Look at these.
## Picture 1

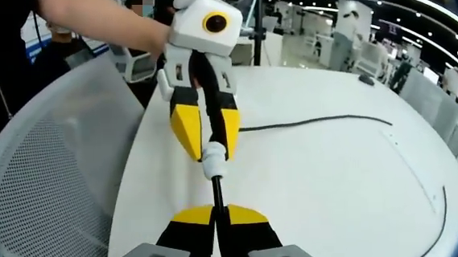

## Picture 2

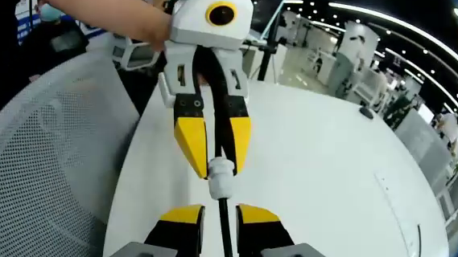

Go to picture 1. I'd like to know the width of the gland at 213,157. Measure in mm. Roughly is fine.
Somewhere near 19 mm.
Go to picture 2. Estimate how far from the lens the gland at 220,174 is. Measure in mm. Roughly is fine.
120 mm, roughly.
